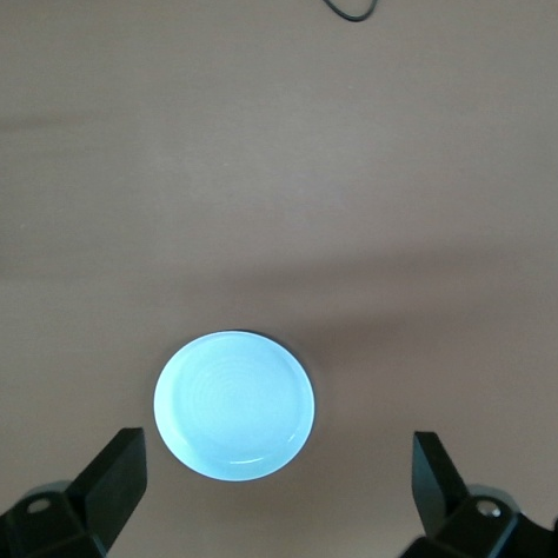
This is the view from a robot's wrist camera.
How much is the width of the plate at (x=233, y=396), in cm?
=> Something like 18.5 cm.
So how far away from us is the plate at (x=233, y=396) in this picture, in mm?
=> 538 mm, roughly.
